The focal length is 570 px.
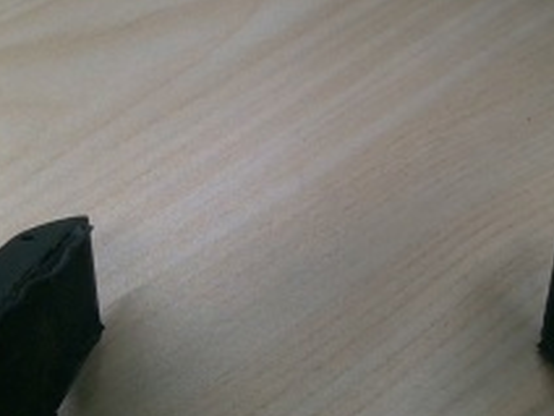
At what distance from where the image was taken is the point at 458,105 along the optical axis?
13.2 cm

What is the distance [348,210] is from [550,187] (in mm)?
44

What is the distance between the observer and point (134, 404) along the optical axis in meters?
0.100

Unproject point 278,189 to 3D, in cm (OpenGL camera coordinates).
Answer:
(0.0, 0.4, -12.1)

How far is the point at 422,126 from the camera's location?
129 mm

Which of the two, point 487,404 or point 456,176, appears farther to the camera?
point 456,176

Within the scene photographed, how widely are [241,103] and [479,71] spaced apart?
0.058 meters

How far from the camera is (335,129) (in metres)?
0.129

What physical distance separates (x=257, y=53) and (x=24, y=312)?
9.0cm

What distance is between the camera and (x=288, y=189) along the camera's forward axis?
0.121 m

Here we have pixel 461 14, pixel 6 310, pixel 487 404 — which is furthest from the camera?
pixel 461 14

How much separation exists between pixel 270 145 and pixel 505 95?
5.7cm

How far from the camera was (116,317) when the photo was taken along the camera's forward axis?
0.108 m

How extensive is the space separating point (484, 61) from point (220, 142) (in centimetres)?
6.7

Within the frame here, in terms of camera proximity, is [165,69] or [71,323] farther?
[165,69]

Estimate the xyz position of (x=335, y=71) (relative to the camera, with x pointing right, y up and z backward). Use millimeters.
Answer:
(14, 32, -136)

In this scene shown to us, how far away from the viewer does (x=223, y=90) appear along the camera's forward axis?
13.4 centimetres

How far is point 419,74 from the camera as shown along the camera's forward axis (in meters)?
0.136

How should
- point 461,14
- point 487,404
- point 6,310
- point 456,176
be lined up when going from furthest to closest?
point 461,14 > point 456,176 > point 487,404 > point 6,310

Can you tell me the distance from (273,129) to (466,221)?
0.152 ft

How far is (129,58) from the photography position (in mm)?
138

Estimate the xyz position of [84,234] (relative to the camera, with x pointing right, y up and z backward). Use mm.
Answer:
(-29, -4, -86)

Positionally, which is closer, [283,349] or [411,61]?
[283,349]
